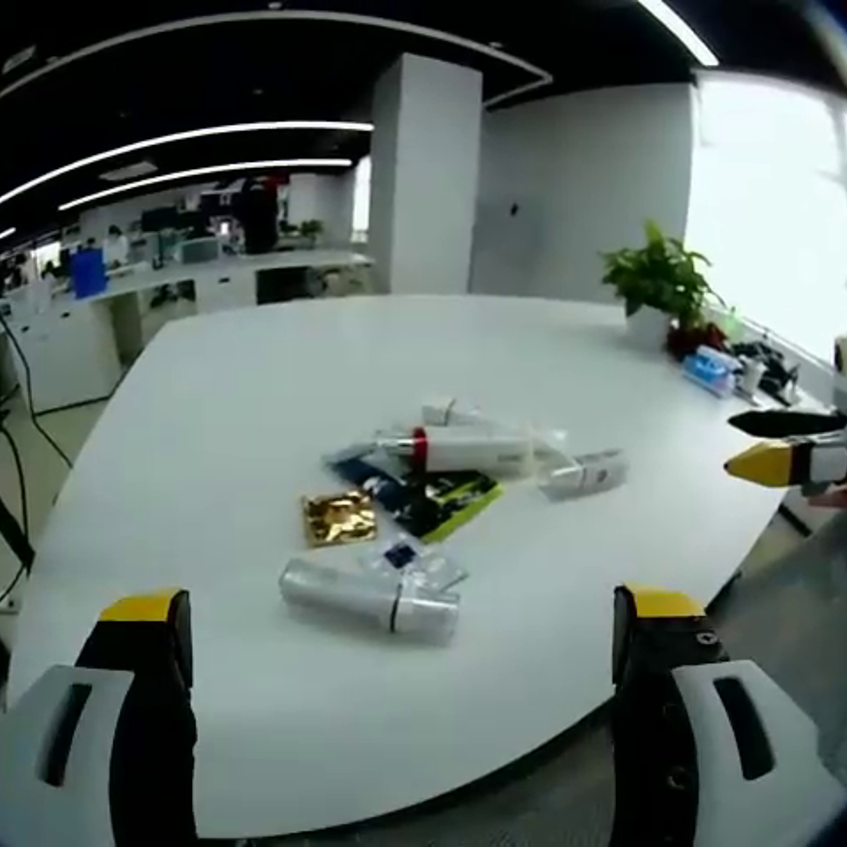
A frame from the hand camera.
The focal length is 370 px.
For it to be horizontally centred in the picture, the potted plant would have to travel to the left.
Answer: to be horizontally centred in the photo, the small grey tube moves left.
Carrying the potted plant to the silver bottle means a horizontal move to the left in the frame.
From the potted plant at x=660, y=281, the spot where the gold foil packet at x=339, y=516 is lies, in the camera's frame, 77.5 centimeters to the left, 48.7 centimeters down and 42.9 centimeters back.
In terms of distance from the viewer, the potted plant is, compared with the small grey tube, farther.
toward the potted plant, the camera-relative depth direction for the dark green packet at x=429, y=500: farther
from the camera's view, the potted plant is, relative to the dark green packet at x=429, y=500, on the right.
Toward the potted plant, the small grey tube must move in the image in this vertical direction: up.
